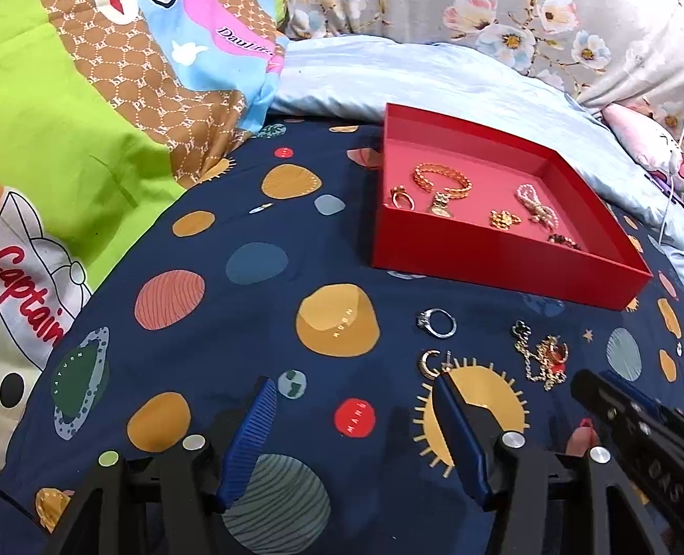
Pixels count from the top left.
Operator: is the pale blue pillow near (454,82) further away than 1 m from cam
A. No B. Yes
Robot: A. No
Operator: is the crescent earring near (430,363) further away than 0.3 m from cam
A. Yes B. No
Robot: B. No
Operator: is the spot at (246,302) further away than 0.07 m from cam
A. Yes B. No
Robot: A. Yes
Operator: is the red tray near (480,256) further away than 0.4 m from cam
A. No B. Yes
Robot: A. No
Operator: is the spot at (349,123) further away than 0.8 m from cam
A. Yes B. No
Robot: B. No
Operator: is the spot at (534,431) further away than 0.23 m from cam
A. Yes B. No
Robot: B. No
